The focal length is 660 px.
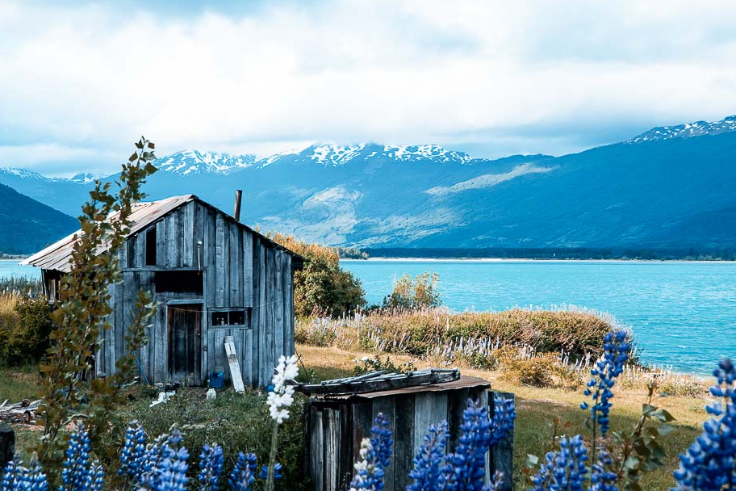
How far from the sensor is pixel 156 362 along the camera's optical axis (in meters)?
16.8

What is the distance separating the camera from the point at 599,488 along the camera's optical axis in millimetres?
2268

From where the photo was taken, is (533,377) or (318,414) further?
(533,377)

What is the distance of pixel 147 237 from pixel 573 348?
19.2 m

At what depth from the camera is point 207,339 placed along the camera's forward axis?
17308 millimetres

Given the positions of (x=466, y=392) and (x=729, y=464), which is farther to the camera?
(x=466, y=392)

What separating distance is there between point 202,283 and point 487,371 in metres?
11.6

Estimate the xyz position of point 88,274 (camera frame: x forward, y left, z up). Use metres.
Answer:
(4.13, 1.78, -0.18)

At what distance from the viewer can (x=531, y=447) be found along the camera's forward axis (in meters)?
11.8

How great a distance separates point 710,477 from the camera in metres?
1.75

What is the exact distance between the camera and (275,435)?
184 centimetres

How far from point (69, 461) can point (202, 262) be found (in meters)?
14.1

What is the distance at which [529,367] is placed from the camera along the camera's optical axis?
21287 mm

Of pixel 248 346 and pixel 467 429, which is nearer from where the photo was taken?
pixel 467 429

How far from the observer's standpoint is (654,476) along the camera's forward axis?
450 inches

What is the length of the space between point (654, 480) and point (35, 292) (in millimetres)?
24147

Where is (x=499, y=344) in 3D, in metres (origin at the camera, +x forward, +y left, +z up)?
(27.31, -5.42, -4.10)

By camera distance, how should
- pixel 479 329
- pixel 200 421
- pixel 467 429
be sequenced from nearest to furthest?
pixel 467 429 → pixel 200 421 → pixel 479 329

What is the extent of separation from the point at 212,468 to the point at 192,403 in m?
7.22

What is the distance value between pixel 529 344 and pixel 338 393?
21.9 metres

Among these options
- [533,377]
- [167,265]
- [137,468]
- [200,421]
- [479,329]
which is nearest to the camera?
[137,468]

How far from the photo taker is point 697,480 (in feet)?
5.75

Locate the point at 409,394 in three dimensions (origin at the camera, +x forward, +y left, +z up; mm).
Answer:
(6958, -437, -1579)
